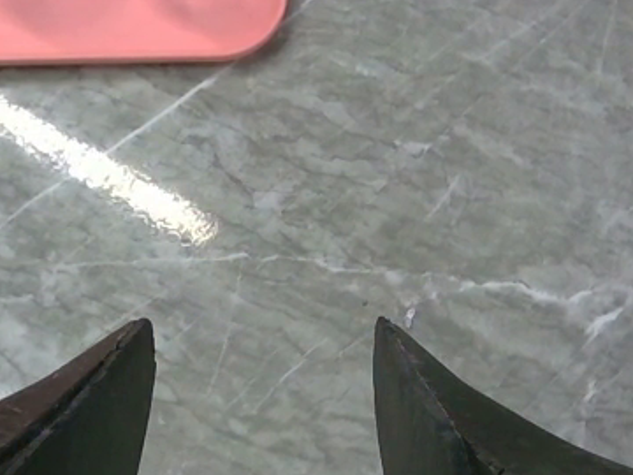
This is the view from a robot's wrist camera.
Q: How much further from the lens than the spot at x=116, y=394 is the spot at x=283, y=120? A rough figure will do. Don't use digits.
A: Twenty-three centimetres
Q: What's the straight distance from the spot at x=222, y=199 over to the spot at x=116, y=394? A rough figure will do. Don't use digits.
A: Twenty-three centimetres
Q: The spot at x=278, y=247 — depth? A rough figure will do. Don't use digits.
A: Thirty-four centimetres
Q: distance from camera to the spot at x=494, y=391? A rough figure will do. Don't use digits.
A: Thirty-three centimetres
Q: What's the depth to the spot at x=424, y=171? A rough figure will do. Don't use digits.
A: Thirty-five centimetres
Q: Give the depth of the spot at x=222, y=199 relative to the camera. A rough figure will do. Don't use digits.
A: Thirty-four centimetres
